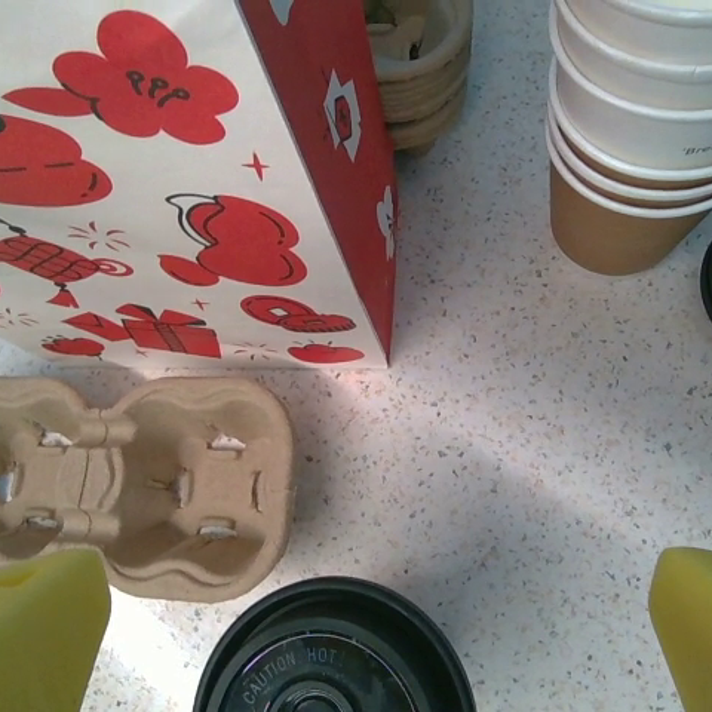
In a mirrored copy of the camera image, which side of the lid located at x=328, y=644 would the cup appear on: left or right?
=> left
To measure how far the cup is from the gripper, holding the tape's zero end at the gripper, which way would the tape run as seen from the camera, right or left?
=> right
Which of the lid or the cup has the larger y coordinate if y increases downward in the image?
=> the lid
